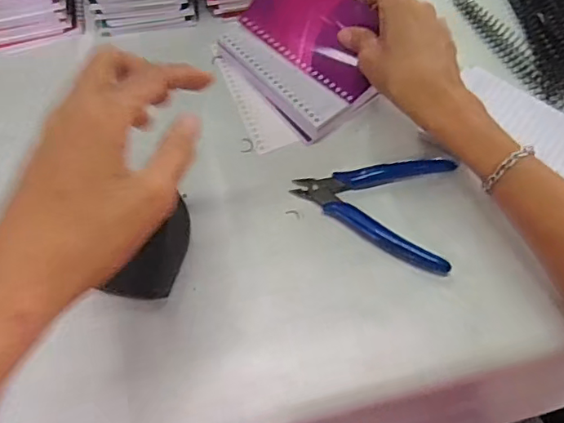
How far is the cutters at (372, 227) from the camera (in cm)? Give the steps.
Edges: (293, 180), (450, 271)
Physical size: about 13.8 cm
Apparent size = sqrt((450 - 293)^2 + (271 - 180)^2) = 181 px
Focal length: about 540 px
Depth = focal length * physical size / apparent size = 540 * 13.8 / 181 = 41.2 cm
